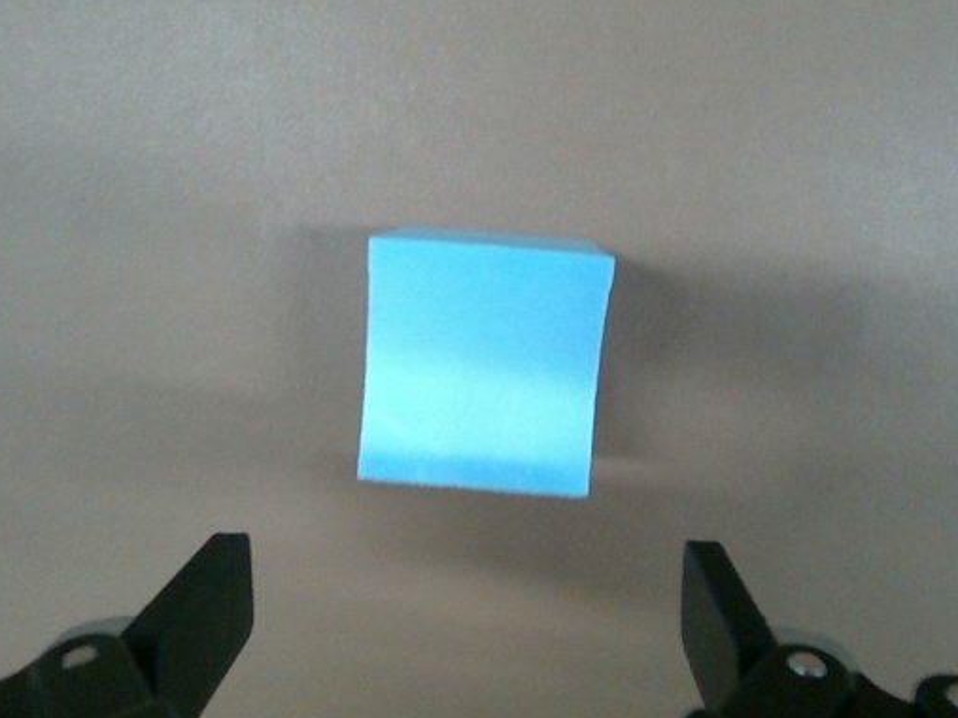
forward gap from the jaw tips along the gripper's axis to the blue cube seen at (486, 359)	1.8 centimetres
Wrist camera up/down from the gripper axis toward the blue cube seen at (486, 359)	Up
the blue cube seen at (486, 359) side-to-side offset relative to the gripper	Right: 0.4 centimetres
